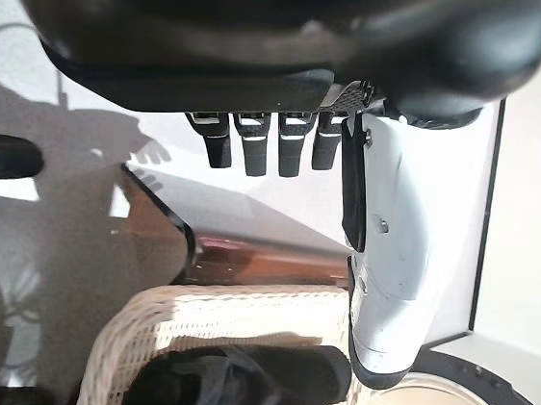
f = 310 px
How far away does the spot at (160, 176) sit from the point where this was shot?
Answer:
The spot at (160, 176) sits about 0.572 m away.
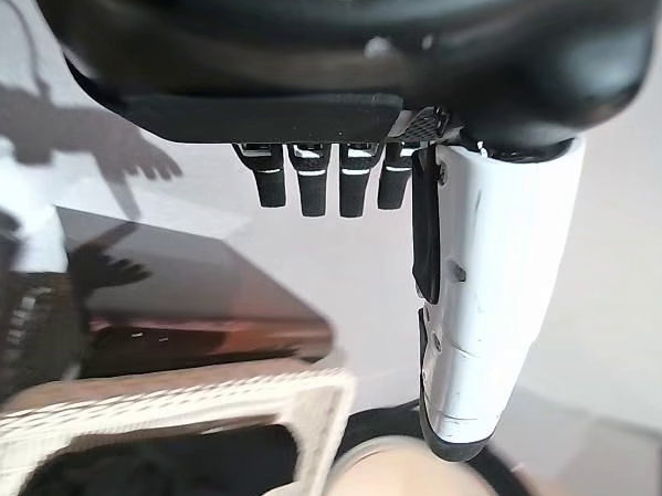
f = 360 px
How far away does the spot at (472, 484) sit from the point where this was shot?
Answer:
The spot at (472, 484) sits about 0.547 m away.
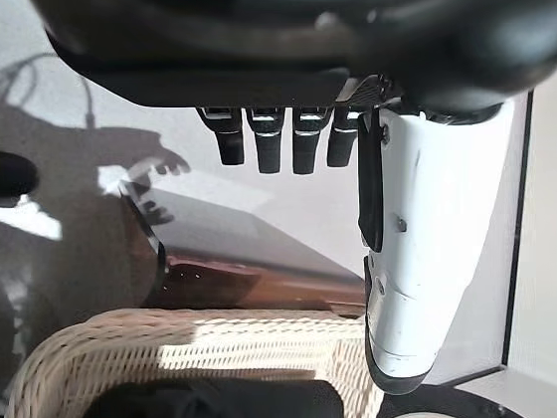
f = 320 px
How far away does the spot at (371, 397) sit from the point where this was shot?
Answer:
The spot at (371, 397) sits about 0.356 m away.
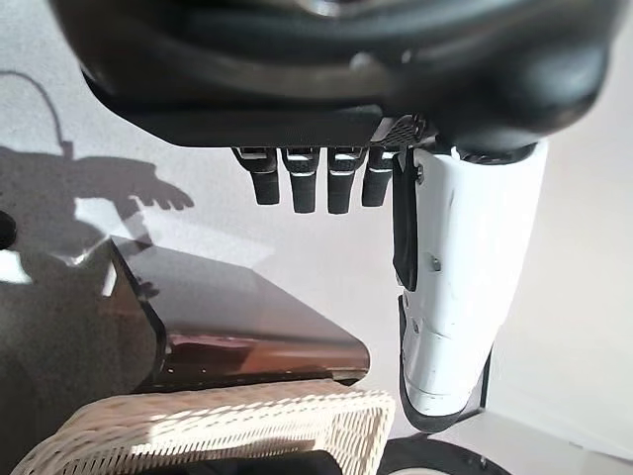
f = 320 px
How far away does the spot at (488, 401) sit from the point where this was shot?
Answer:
The spot at (488, 401) sits about 1.515 m away.
